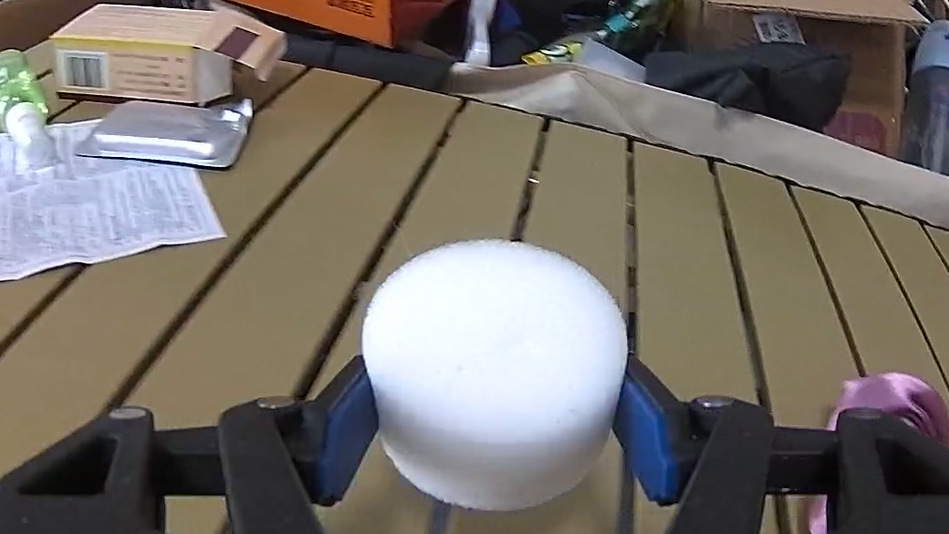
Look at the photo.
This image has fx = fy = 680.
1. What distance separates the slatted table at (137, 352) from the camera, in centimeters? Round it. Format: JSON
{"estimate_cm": 23}
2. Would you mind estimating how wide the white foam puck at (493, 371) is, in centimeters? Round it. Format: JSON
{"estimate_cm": 5}
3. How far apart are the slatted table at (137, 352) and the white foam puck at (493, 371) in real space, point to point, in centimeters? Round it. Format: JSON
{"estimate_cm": 18}
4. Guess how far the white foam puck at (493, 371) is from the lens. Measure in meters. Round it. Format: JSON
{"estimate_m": 0.12}
